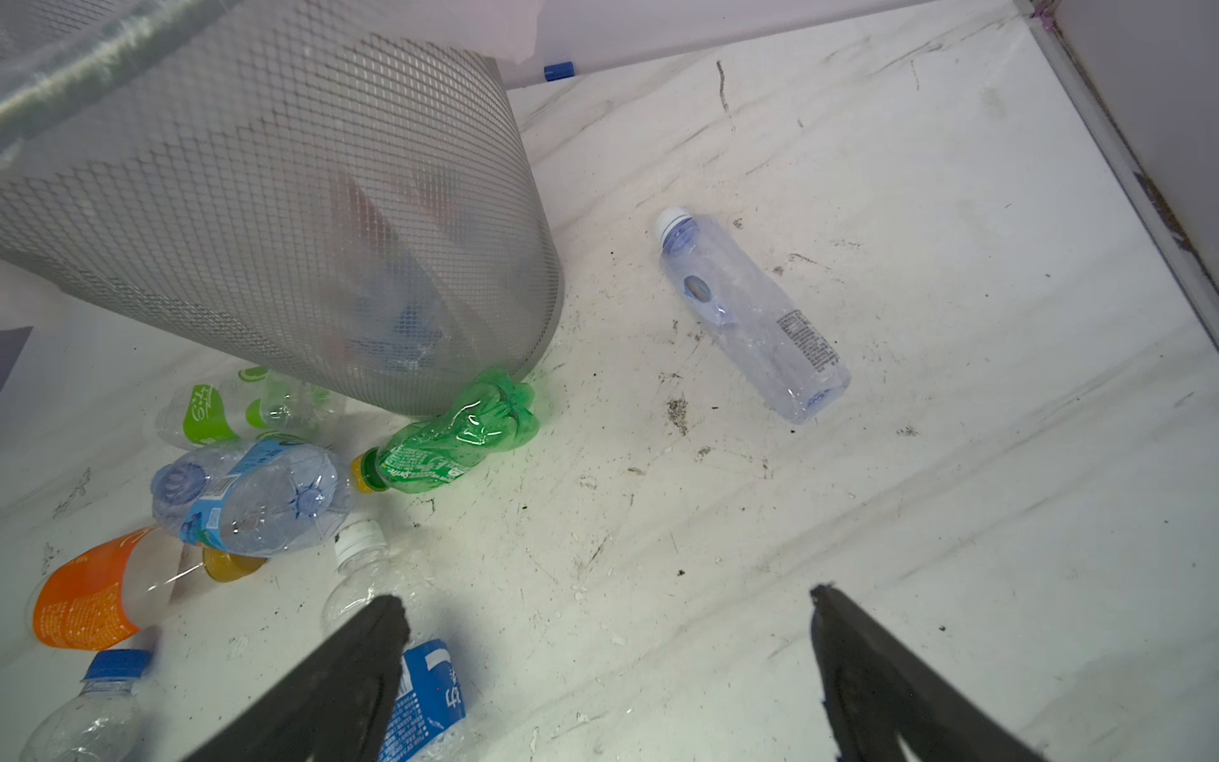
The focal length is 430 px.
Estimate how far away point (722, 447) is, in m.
0.31
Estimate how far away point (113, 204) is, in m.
0.12
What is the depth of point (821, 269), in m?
0.35
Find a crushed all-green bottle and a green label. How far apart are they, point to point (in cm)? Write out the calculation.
Crushed all-green bottle: at (489, 421), depth: about 28.5 cm
Green label: at (205, 427), depth: about 34.2 cm
Difference in the image plane: about 24.2 cm
Depth difference = 34.2 - 28.5 = 5.7 cm
Distance = sqrt(difference in the image plane^2 + depth difference^2) = sqrt(24.2^2 + 5.7^2) = 24.9 cm
